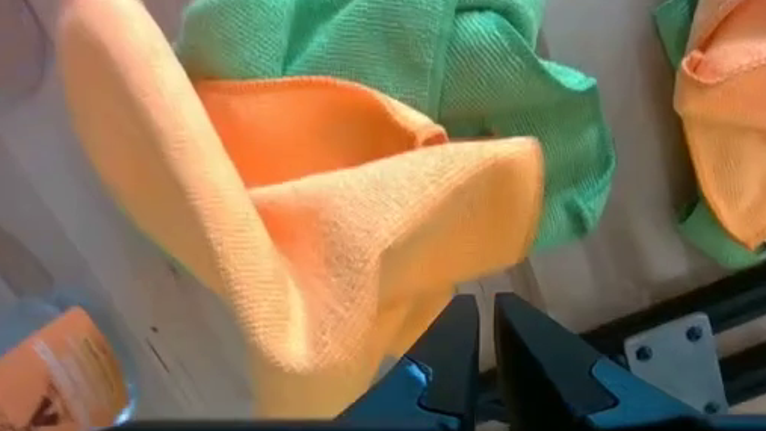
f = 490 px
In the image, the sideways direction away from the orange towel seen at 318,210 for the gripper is right.
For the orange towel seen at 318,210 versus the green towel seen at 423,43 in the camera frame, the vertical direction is down.
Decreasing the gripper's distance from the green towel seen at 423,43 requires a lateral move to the left.
